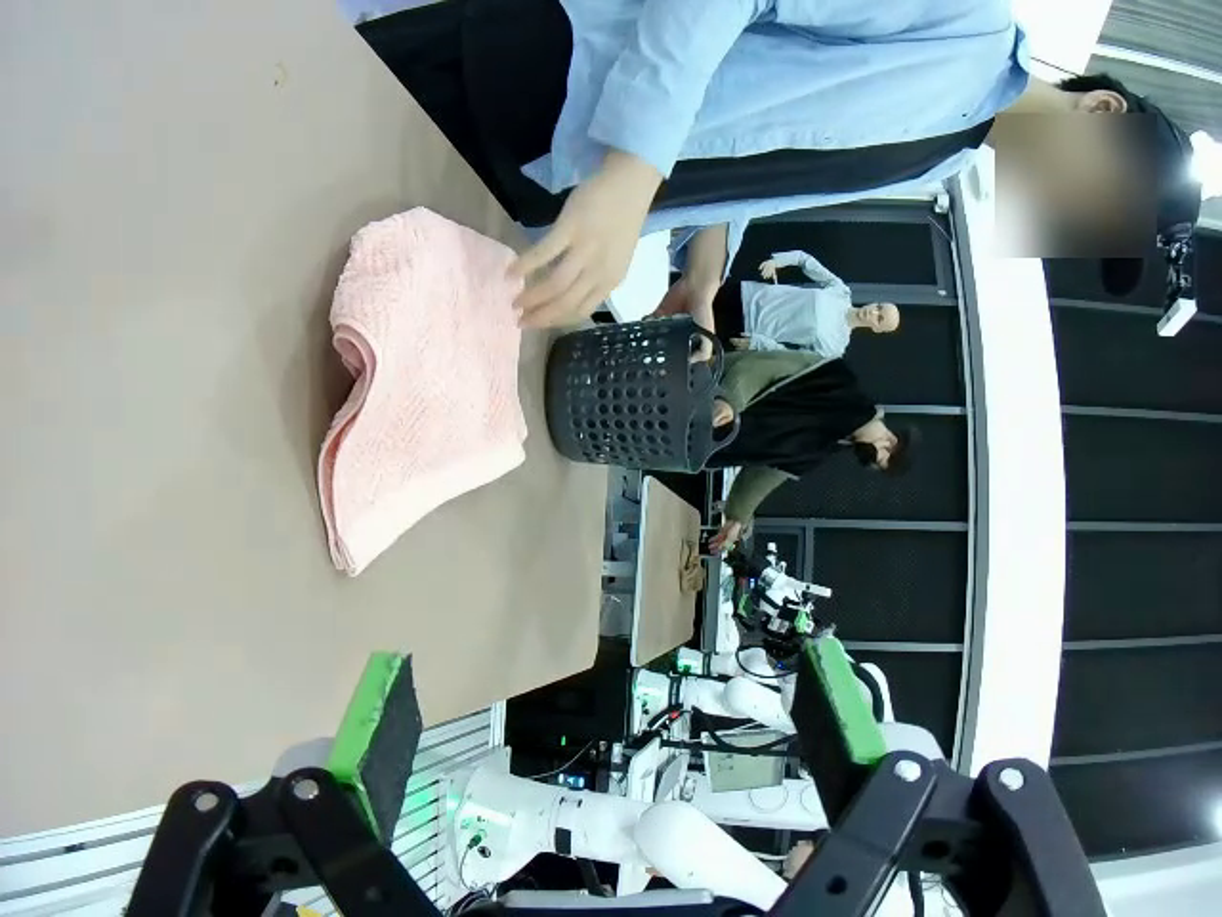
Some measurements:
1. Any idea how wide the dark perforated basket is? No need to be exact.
~25 cm
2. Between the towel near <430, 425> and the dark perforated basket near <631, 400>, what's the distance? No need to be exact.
~37 cm
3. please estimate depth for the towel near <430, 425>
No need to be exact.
~58 cm
